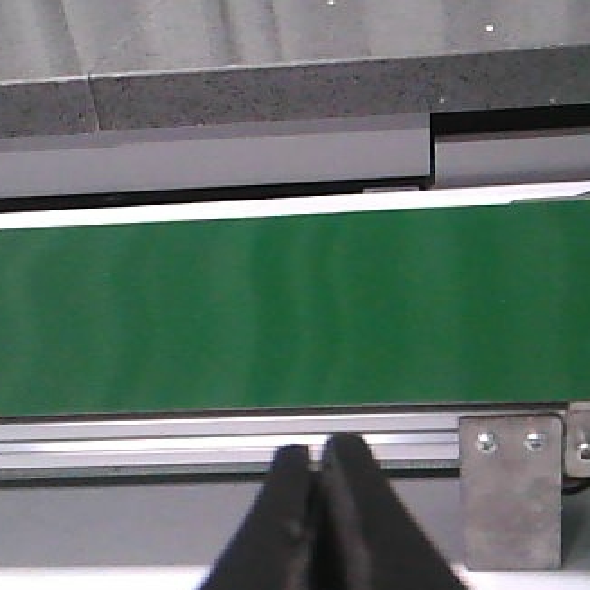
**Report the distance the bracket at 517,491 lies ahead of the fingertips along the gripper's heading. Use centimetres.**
15 cm ahead.

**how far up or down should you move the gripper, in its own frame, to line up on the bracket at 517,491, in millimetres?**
The gripper should go 103 mm down.

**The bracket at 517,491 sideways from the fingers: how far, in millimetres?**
Approximately 66 mm to the right.

